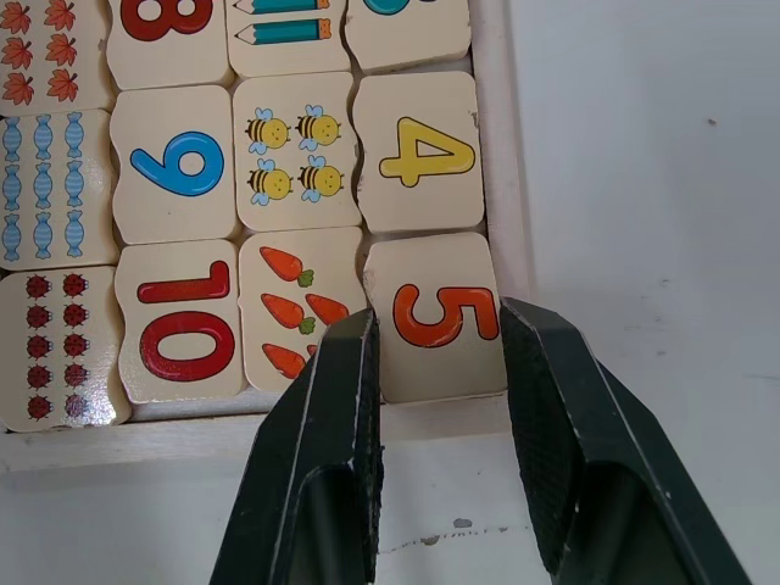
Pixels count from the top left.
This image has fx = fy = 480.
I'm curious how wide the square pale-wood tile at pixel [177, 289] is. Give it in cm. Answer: 2.5
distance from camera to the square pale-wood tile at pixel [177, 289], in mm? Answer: 106
